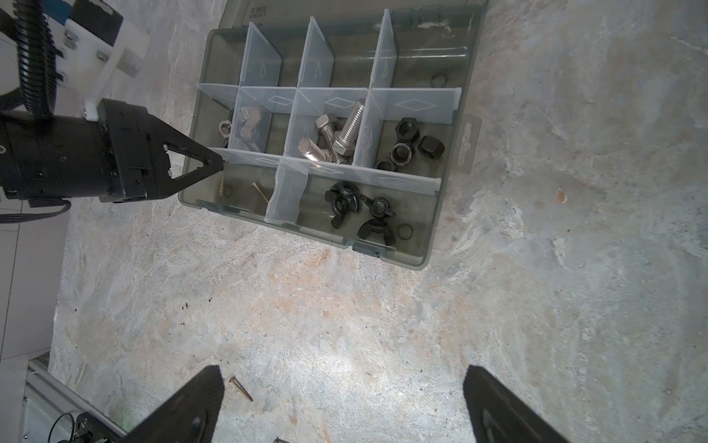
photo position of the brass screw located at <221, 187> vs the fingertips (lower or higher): Higher
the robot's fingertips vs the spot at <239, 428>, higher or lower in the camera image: Higher
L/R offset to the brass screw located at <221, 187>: Left 16.3 centimeters
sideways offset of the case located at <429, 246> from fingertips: Right 7.3 centimeters
